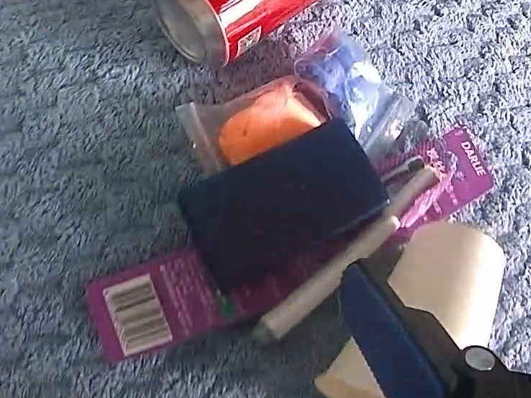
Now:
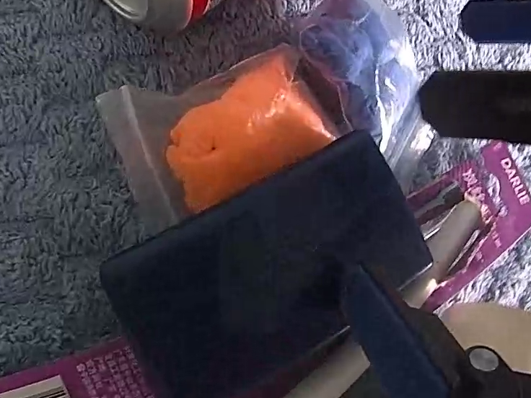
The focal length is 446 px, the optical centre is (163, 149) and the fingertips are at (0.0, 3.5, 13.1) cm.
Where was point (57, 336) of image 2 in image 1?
[148, 249]
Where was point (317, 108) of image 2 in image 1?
[310, 108]
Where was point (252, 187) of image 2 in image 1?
[267, 151]
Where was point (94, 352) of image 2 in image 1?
[172, 257]
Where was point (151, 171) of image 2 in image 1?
[209, 150]
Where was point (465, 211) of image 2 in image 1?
[421, 175]
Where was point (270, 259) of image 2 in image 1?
[278, 194]
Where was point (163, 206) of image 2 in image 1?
[215, 168]
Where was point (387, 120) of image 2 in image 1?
[359, 114]
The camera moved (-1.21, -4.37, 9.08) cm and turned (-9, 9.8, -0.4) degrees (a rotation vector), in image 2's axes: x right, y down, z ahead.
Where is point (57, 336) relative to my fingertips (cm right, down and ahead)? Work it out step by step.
Same point in image 1: (148, 249)
Lens distortion: too large to triangulate
Depth by eye: about 13.0 cm
Right of the camera: about -3.4 cm
Down from the camera: about 5.9 cm
From the fingertips = (right, down, depth) - fingertips = (-3.4, 5.9, 13.0) - (0.0, 3.5, 13.1) = (-3.4, 2.4, -0.1) cm
Between the fingers? no
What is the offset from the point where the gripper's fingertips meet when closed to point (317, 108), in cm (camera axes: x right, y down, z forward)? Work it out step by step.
Same point in image 1: (310, 108)
Lens distortion: small
Without the rotation = (310, 108) rotated by (9, -9.8, 0.4) degrees = (232, 39)
Parallax in x = 232 - 317 = -85 px
Pixels from centre = 232 - 163 = 69 px
Depth = (focal length * move right - pixels from centre * move ahead) / parallax = (446 * (-1.21) - 69 * 9.08) / (-85) = (-539.66 - 626.52) / (-85) = -1166.18 / (-85) = 13.7 cm
Right of the camera: about 5.0 cm
Down from the camera: about -1.3 cm
From the fingertips = (right, down, depth) - fingertips = (5.0, -1.3, 13.7) - (0.0, 3.5, 13.1) = (5.0, -4.8, 0.6) cm
Between the fingers? no
